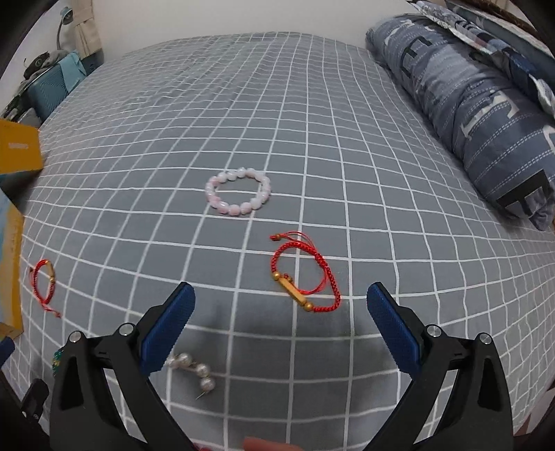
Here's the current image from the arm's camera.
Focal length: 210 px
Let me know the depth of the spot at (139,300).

15.1 cm

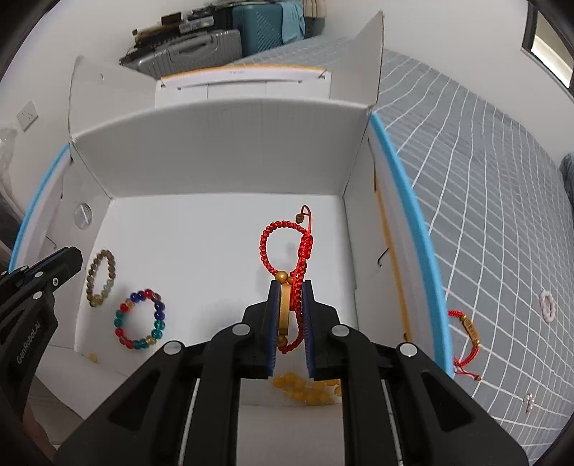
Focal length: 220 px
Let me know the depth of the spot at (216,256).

20.8 cm

